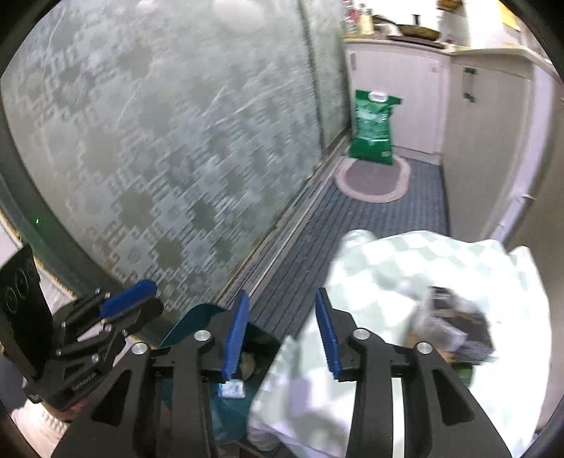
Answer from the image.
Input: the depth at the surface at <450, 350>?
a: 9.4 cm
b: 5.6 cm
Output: a
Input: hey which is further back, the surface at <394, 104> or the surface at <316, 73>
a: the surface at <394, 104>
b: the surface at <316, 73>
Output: a
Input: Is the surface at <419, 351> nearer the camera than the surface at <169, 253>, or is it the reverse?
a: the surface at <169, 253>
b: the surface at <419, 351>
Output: b
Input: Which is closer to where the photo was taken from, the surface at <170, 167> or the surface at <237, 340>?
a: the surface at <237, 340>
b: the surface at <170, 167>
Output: a
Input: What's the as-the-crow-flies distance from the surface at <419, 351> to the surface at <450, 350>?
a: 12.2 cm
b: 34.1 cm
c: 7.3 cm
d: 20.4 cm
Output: c
